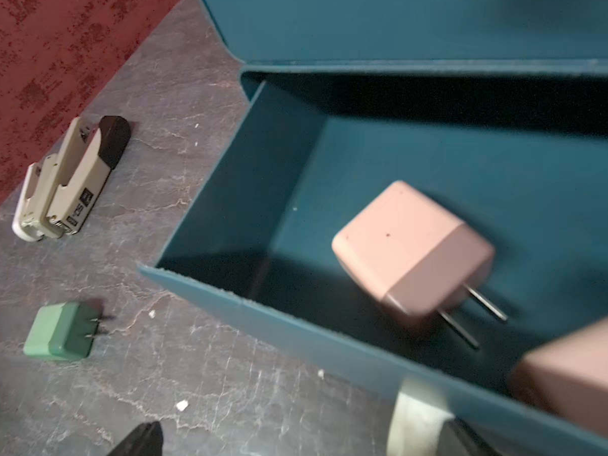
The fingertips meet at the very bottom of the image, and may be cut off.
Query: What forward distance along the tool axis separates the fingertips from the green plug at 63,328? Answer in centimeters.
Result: 15.4 centimeters
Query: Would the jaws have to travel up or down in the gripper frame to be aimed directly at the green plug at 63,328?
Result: Down
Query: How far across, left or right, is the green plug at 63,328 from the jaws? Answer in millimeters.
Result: 188 millimeters to the left
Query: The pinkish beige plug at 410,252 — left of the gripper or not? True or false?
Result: False
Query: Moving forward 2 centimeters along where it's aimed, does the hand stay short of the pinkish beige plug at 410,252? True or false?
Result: True
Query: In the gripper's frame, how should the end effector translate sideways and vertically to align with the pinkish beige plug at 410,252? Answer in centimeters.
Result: 4.2 centimeters to the right; 3.0 centimeters up
